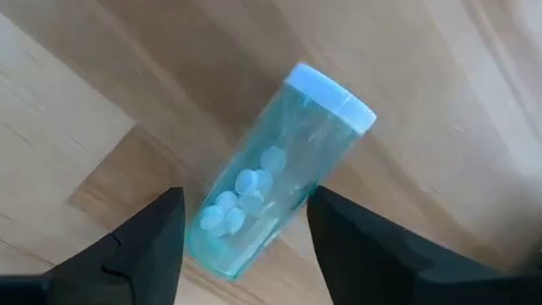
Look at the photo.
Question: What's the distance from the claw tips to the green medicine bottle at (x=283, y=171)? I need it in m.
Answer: I estimate 0.018 meters.

